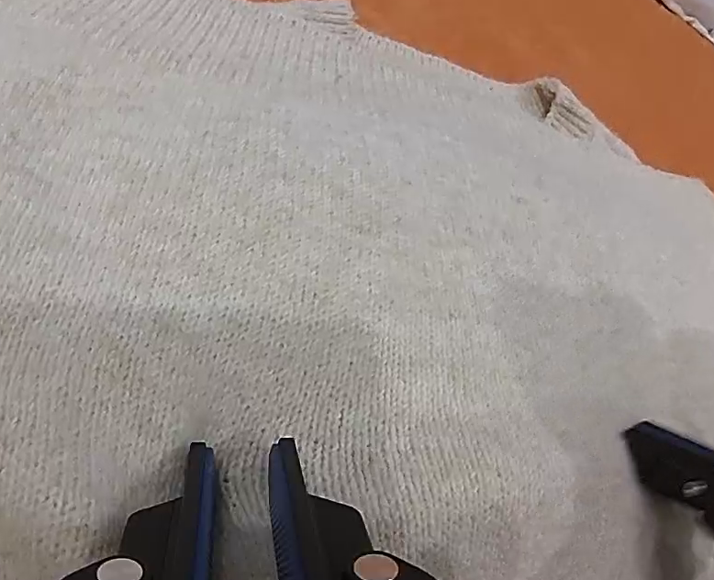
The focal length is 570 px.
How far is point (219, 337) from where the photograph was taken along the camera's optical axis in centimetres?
12.7

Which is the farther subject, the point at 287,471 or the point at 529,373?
the point at 529,373

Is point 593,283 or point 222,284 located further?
point 593,283

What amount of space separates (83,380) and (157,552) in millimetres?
48

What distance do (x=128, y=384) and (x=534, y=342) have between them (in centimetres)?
12.4

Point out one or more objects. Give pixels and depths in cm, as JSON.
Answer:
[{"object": "cream knitted sweater", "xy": [184, 255], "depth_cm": 13.3}]

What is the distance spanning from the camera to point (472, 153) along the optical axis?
8.48 inches

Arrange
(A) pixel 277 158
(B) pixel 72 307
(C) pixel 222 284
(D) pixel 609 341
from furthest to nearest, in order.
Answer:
(D) pixel 609 341 > (A) pixel 277 158 > (C) pixel 222 284 > (B) pixel 72 307

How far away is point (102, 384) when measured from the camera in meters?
0.109

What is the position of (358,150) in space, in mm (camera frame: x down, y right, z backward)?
(-45, 1, -182)

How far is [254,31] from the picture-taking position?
194mm

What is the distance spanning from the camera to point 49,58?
14.4 cm

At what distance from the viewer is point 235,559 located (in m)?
0.105

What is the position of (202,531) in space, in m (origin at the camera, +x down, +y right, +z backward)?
(0.039, -0.023, -0.081)

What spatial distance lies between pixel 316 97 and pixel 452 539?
0.145 meters

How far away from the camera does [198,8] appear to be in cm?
18.7

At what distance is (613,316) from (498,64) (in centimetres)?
19.3

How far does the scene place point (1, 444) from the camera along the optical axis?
9.3 cm
